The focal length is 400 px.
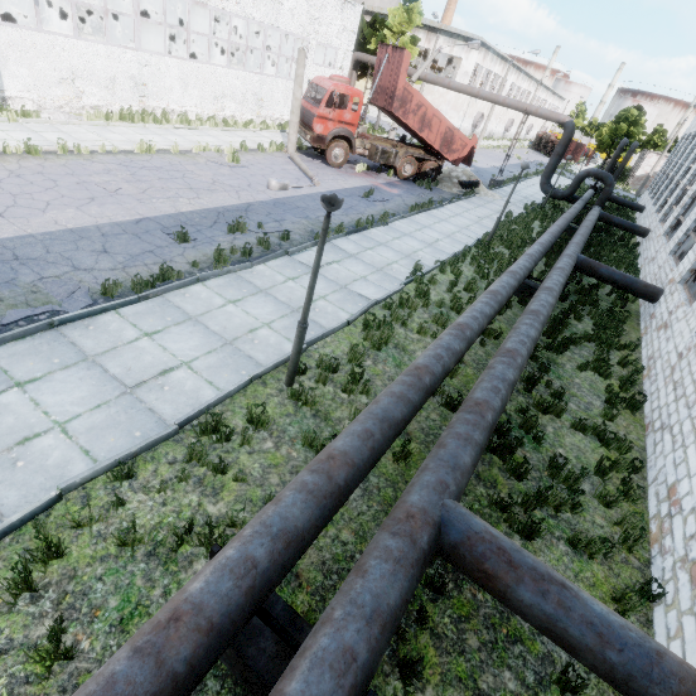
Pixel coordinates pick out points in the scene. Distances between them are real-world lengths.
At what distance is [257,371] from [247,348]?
83cm

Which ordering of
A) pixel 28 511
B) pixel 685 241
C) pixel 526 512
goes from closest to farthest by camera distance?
1. pixel 28 511
2. pixel 526 512
3. pixel 685 241

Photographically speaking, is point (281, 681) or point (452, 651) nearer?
point (281, 681)

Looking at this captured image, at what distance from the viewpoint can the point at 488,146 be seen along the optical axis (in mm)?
51150

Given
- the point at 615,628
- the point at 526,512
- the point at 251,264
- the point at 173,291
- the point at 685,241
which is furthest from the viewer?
the point at 685,241

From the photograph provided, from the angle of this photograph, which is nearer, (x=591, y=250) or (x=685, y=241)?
(x=685, y=241)

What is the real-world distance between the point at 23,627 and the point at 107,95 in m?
21.4

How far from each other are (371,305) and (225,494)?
6.03 metres

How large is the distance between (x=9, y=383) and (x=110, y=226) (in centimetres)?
577

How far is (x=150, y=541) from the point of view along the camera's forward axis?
15.0 ft

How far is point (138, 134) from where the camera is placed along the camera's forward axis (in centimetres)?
1706

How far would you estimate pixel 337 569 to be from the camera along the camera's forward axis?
4861 millimetres

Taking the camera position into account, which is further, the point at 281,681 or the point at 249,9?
the point at 249,9

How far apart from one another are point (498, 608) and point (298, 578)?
2.48 metres

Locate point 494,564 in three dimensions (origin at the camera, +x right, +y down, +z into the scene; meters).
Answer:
(1.47, 2.17, 4.11)

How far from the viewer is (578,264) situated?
47.7ft

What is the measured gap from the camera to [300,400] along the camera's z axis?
22.6ft

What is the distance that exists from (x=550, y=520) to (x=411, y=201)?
1676cm

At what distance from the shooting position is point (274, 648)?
3659mm

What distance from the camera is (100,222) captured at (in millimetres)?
10088

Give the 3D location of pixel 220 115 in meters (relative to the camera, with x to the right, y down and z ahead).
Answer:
(-7.44, -13.52, 23.10)

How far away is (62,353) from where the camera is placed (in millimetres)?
6398

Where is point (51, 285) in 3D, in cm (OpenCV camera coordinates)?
(-564, -119, 762)
